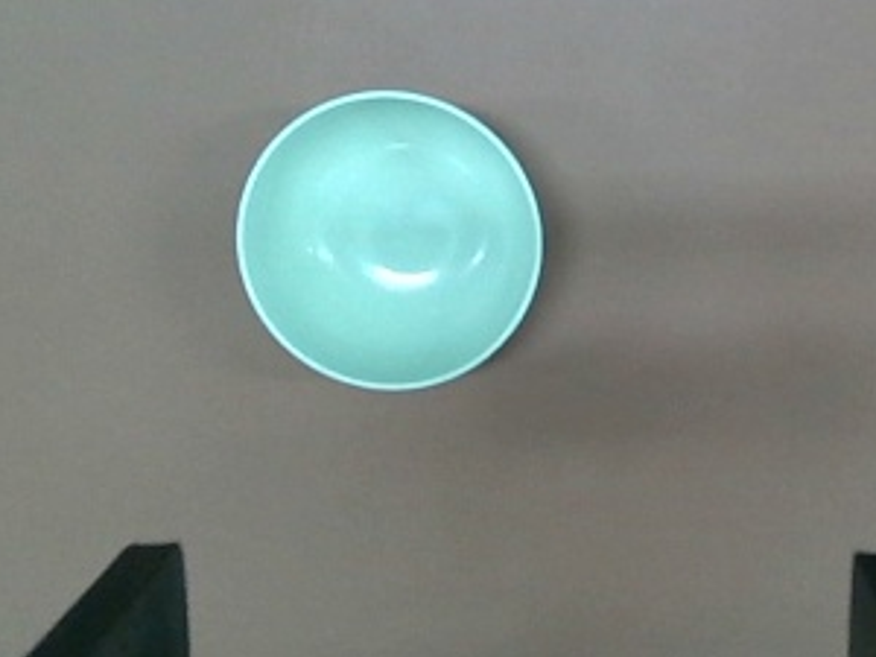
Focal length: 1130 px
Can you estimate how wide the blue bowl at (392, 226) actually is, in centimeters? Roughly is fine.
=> The blue bowl at (392, 226) measures 14cm across.
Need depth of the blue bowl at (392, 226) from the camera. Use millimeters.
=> Relative to the camera, the blue bowl at (392, 226) sits at a depth of 543mm.
